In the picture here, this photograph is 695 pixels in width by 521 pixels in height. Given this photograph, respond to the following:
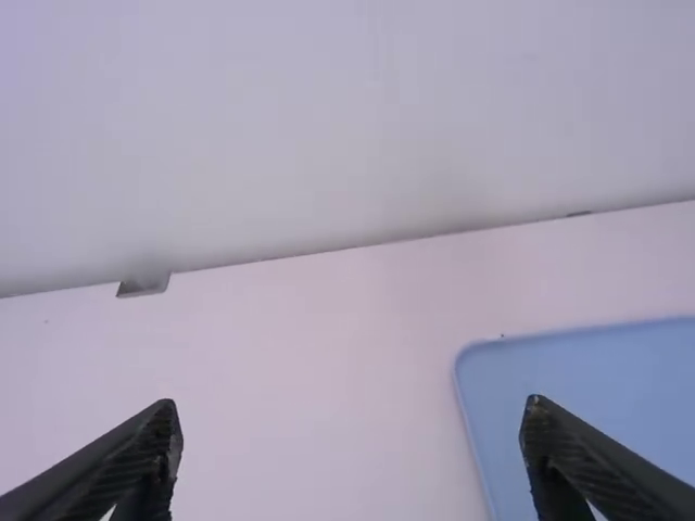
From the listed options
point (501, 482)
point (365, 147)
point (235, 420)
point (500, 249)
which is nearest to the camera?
point (501, 482)

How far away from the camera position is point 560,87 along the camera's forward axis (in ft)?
1.453

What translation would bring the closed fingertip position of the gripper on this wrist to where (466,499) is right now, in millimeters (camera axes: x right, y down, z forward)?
(91, 148, 234)

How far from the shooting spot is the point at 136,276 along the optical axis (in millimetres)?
563

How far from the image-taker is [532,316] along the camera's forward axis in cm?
44.3

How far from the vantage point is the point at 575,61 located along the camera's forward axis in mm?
426

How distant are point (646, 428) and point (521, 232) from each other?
0.843 ft

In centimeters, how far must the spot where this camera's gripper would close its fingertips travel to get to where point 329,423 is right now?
31.0

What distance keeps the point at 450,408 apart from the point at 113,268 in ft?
1.503

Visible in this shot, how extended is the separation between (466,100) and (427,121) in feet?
0.146

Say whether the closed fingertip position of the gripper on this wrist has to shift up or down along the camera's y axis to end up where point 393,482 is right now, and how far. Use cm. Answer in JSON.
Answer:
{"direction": "down", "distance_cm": 14.1}

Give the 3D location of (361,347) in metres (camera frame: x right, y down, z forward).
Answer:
(0.012, 0.084, 0.438)

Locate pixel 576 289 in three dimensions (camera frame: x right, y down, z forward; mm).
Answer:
(248, 26, 462)

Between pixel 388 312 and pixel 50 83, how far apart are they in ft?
1.314

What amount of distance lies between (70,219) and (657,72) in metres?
0.675

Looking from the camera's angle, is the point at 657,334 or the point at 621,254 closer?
the point at 657,334

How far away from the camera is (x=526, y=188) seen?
0.529m

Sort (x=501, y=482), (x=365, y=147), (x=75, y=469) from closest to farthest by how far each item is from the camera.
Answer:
1. (x=75, y=469)
2. (x=501, y=482)
3. (x=365, y=147)

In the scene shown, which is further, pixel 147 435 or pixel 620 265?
pixel 620 265

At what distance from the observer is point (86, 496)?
0.206 ft

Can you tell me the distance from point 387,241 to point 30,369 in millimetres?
438

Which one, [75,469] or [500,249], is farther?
[500,249]

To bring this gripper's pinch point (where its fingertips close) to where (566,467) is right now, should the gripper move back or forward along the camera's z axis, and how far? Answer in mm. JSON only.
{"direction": "back", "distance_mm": 20}

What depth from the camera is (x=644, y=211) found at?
53.8 cm

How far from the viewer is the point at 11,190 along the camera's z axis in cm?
47.1

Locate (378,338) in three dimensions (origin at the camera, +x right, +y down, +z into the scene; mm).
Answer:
(31, 76, 445)

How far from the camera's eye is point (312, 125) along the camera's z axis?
0.449 meters
